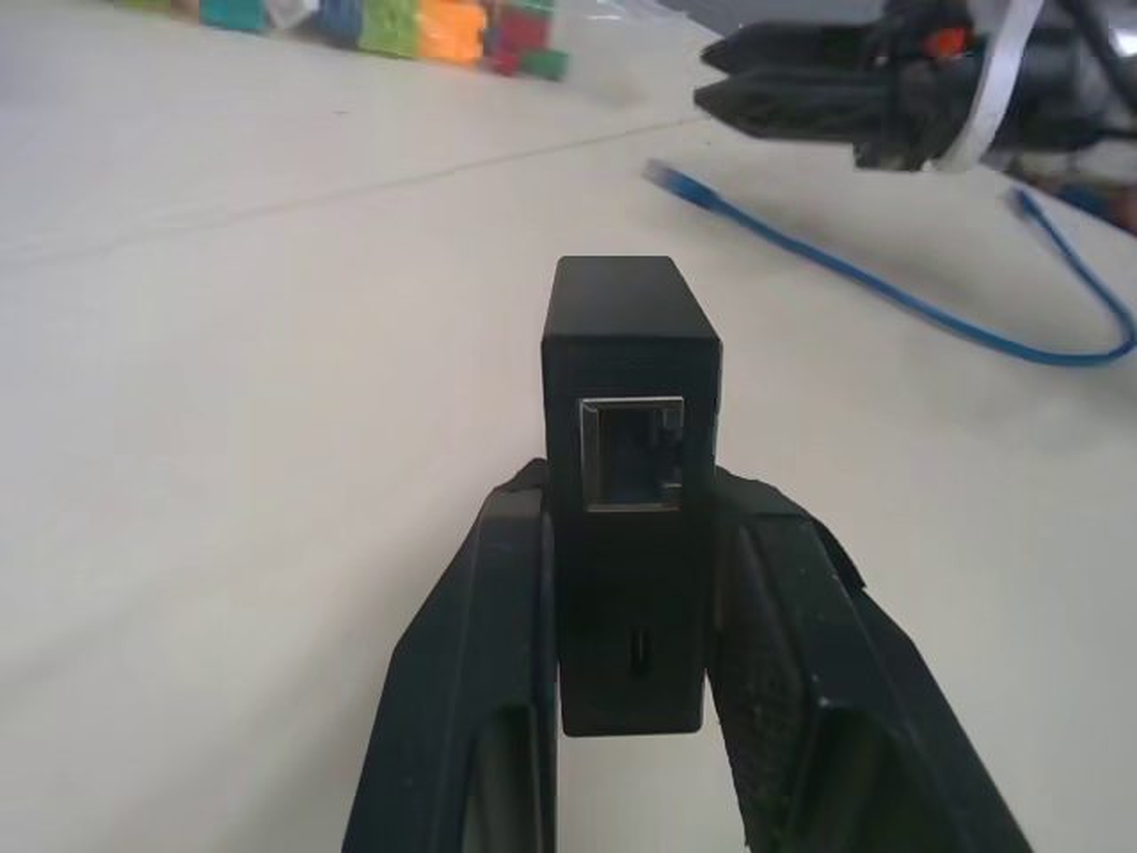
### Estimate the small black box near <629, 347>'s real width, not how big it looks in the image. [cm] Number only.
1.8

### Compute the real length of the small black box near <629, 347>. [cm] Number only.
6.8

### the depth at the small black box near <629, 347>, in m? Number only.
0.077

